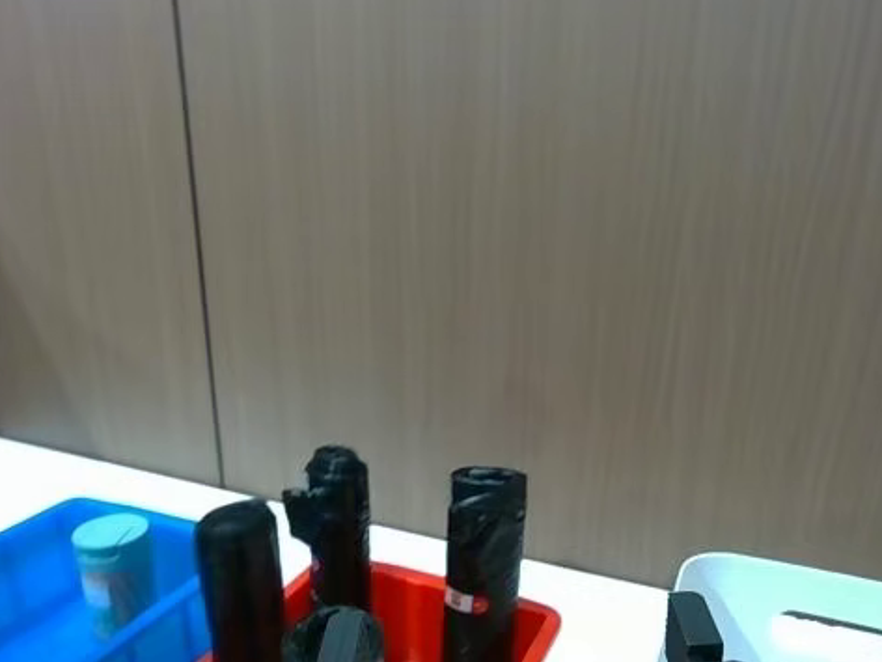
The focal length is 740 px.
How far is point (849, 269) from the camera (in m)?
0.50
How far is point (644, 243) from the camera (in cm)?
54.0
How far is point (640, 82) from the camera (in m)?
0.51
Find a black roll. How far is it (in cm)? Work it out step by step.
Position in the image: (485, 551)
Opposite edges: (447, 598), (515, 604)
Size in the image = √((515 - 447)² + (604 - 598)²) = 68 px
True size ≈ 4.1 cm
Depth = focal length × true size / size in the image = 740 × 4.1 / 68 = 44.6 cm
